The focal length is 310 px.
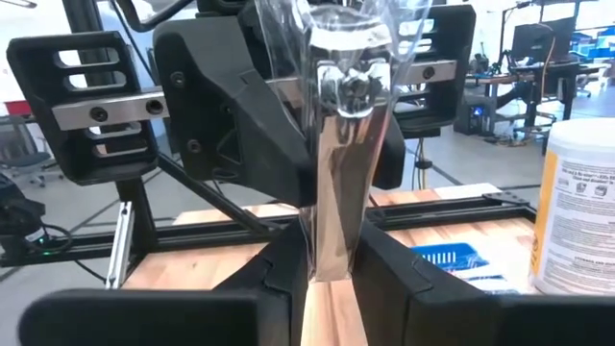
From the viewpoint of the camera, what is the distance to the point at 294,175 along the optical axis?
7.6cm

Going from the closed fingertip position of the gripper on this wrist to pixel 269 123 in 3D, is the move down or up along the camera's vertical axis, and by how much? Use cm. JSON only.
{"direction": "up", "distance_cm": 3.2}

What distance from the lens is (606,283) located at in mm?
346

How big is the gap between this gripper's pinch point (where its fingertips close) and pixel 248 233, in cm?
51.5

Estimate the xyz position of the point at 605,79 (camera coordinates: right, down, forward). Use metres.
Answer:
(4.015, -1.284, 4.124)

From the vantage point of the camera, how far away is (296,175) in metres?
0.075

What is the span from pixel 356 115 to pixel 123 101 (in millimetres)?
97

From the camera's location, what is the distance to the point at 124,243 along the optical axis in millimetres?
528

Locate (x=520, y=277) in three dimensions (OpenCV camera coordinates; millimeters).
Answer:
(303, 143, 433)

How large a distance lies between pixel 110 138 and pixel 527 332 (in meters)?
0.154

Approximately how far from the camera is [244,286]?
6.0 cm

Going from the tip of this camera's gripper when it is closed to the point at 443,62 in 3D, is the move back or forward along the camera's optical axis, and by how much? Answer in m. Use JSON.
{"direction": "forward", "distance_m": 0.040}

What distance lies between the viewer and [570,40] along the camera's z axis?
3.433 meters

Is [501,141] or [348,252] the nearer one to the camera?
[348,252]

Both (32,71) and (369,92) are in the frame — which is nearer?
(369,92)

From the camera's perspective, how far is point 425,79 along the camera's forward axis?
0.493 feet

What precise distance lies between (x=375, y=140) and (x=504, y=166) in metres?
3.635

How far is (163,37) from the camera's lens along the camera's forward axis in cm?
10.2

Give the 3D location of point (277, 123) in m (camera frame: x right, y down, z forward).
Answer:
(-0.007, -0.014, 0.082)

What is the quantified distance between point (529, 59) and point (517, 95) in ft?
1.465

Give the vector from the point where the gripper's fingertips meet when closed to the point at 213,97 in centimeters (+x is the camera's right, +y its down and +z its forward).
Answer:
(-4.3, -4.7, 0.3)

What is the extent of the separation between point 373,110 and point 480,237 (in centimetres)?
56.8

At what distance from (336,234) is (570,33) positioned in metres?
4.704

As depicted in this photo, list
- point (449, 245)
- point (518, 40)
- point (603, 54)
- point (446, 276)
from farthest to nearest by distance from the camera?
point (603, 54) > point (518, 40) > point (449, 245) > point (446, 276)

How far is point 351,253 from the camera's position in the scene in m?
0.092

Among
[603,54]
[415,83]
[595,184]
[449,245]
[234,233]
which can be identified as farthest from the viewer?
[603,54]

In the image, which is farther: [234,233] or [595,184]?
[234,233]
